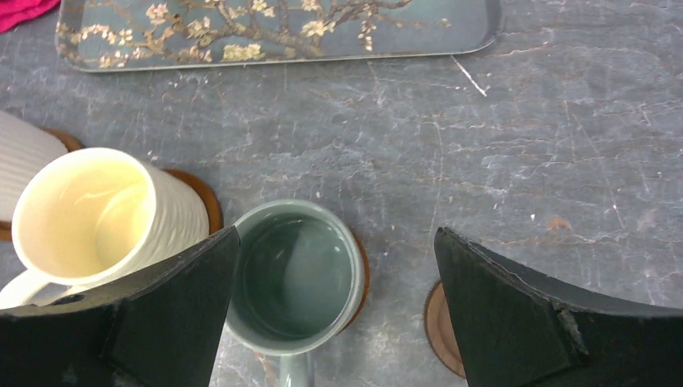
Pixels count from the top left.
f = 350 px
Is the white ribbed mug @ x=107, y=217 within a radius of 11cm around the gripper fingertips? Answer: No.
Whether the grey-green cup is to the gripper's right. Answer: No.
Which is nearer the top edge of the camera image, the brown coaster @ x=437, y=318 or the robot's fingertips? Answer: The robot's fingertips.
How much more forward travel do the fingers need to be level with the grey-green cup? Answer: Approx. 5.1cm.
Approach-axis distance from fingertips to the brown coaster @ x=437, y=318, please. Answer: Approx. 1.8cm.
